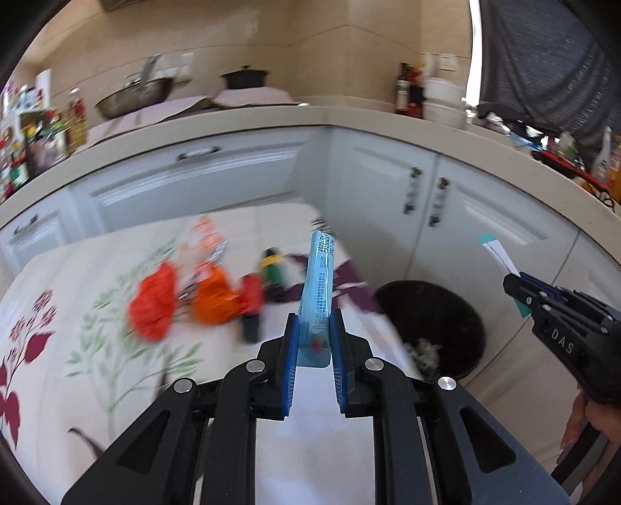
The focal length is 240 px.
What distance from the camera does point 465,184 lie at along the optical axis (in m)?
0.403

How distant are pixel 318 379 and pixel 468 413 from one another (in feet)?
0.453

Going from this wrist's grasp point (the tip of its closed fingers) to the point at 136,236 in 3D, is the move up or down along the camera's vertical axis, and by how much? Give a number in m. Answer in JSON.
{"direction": "up", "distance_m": 0.078}

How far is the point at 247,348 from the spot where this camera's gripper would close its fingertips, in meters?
0.094

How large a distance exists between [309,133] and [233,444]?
768mm

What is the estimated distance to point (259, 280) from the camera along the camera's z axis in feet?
0.781

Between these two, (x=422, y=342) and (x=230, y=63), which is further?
(x=230, y=63)

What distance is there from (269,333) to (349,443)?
119mm

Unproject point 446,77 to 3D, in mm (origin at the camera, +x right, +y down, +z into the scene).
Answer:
(590, -811, 694)

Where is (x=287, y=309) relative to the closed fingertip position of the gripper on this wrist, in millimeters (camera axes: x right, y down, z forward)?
(-25, 13, 99)

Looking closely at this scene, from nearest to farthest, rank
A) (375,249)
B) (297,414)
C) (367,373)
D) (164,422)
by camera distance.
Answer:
(164,422), (367,373), (297,414), (375,249)

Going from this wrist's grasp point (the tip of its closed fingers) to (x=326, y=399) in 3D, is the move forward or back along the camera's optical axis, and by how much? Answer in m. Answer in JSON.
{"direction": "forward", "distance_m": 0.028}

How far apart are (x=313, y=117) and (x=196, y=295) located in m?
0.644

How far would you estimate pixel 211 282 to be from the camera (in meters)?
0.203

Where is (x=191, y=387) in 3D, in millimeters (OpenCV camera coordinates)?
(-40, 42, 63)

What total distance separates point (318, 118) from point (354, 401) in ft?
2.460

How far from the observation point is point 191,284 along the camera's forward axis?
239 millimetres

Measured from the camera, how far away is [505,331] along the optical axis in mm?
390

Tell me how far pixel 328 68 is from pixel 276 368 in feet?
3.368

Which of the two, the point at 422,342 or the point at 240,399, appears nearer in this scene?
the point at 240,399

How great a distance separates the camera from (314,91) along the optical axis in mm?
838

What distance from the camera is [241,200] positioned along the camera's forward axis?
68.3 centimetres

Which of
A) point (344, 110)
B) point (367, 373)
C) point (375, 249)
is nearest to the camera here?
point (367, 373)

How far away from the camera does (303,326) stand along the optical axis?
0.121m

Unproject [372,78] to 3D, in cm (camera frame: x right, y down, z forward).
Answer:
(22.9, -71.7, 71.3)

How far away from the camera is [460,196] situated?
0.423 metres
